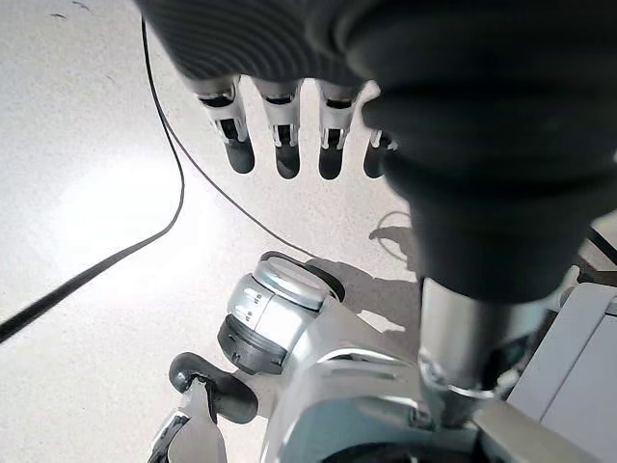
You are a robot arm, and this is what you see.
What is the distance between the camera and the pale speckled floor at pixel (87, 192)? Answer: 58.6 centimeters
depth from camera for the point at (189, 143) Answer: 60.5 centimeters
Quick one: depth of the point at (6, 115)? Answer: 57.5 centimeters
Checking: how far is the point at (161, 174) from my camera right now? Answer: 59.2 centimeters
